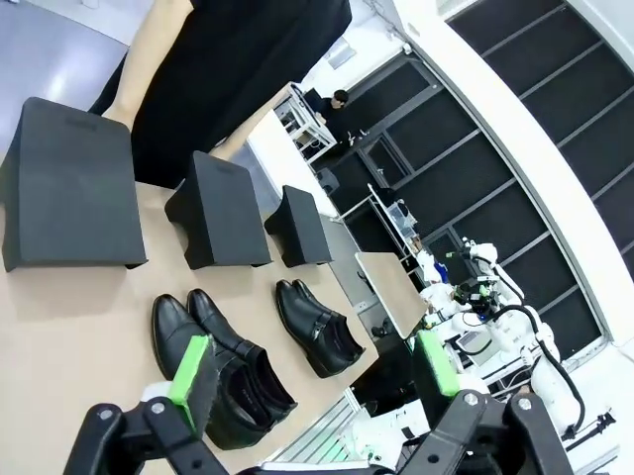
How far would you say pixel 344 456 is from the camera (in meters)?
0.924

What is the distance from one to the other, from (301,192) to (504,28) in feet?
14.175

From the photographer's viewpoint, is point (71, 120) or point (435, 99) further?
point (435, 99)

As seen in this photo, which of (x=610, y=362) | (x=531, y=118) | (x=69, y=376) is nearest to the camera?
(x=69, y=376)

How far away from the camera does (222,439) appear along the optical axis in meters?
0.468

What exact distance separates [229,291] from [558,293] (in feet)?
14.034

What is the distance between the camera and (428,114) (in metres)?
4.523

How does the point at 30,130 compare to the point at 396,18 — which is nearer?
the point at 30,130

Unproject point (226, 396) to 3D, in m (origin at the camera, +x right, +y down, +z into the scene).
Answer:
(-0.125, 0.214, 0.460)

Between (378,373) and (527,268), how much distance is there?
289.6 centimetres

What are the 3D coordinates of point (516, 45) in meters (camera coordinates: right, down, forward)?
(2.523, -2.495, 3.537)

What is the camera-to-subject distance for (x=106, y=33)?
2.030 m

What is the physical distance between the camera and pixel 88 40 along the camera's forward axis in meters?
1.881

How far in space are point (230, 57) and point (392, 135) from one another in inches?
175.12

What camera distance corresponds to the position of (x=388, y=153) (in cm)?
481.8

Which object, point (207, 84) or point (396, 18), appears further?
point (396, 18)

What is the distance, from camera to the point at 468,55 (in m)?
3.911

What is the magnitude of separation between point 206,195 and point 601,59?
4832mm

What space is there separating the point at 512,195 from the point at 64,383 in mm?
4683

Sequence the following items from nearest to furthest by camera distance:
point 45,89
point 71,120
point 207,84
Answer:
1. point 71,120
2. point 207,84
3. point 45,89

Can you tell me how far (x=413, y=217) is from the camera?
4.672m

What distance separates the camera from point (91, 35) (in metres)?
1.938

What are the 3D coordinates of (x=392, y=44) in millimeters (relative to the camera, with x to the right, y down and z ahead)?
(1062, -2759, 4379)
